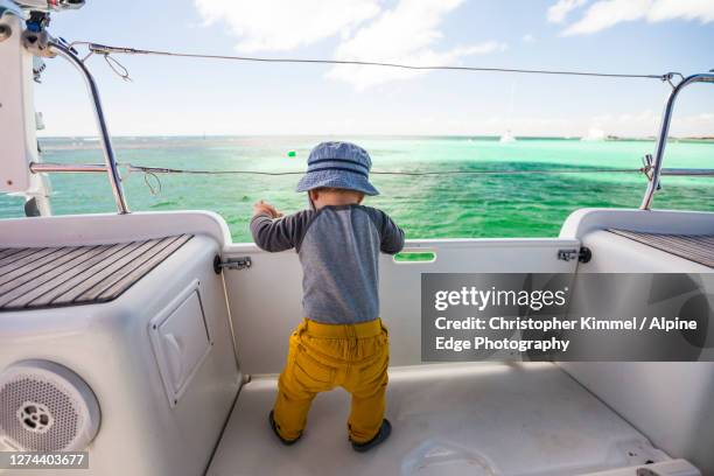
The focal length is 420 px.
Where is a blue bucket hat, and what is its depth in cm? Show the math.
Location: (338, 168)
Opposite edges: (308, 167), (370, 168)
Span in the image = sqrt((370 - 308)^2 + (168 - 167)^2) = 62 px
Actual span ≈ 15.6 cm
Depth = focal length * actual span / span in the image = 420 * 15.6 / 62 = 105.7 cm
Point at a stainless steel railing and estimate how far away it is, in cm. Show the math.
Location: (99, 123)
Opposite edges: (55, 40), (127, 212)
Span in the image = sqrt((127 - 55)^2 + (212 - 40)^2) = 186 px
Actual span ≈ 56.8 cm
Depth = focal length * actual span / span in the image = 420 * 56.8 / 186 = 128.3 cm
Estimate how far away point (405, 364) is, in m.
1.579
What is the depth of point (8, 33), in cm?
114.3
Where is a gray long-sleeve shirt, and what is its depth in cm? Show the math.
Location: (335, 257)
Opposite edges: (257, 215), (378, 293)
Span in the image = sqrt((378 - 257)^2 + (293 - 215)^2) = 144 px
Actual span ≈ 36.4 cm
Depth = focal length * actual span / span in the image = 420 * 36.4 / 144 = 106.2 cm
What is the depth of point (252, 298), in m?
1.425
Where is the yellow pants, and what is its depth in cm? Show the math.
Location: (331, 371)
Opposite edges: (275, 419), (387, 335)
Span in the image = sqrt((387 - 275)^2 + (419 - 335)^2) = 140 px
Actual span ≈ 36.2 cm
Depth = focal length * actual span / span in the image = 420 * 36.2 / 140 = 108.6 cm
